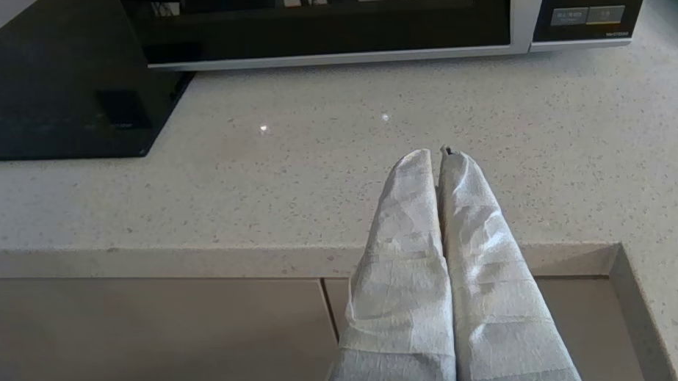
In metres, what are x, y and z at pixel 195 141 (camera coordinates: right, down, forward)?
(-0.125, -0.043, 0.437)

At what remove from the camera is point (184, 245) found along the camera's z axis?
36.0 centimetres

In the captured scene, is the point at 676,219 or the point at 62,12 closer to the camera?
the point at 676,219

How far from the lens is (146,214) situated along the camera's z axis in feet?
1.27

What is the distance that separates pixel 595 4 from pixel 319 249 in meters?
0.33

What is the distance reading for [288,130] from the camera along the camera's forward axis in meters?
0.43

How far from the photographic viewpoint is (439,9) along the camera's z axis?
17.03 inches

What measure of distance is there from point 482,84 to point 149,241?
30.7 cm

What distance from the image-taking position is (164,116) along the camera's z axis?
0.47 metres

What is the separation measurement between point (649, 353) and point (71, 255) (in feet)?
1.34

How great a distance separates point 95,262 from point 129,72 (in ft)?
0.77

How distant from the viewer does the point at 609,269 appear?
0.31m

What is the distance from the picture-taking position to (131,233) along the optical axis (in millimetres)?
377

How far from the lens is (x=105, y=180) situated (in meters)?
0.42

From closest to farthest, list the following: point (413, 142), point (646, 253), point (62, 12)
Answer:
1. point (646, 253)
2. point (413, 142)
3. point (62, 12)

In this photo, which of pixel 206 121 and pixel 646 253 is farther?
pixel 206 121

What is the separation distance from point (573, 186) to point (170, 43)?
0.40 meters

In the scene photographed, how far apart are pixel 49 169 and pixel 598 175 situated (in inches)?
17.99

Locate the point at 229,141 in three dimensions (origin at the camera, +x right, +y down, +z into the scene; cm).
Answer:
(-9.3, -4.3, 42.8)

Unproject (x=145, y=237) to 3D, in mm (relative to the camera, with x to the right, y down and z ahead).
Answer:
(-143, 35, 372)

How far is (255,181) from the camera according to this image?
38.9 cm

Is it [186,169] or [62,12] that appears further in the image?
[62,12]

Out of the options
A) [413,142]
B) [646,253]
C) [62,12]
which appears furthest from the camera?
[62,12]
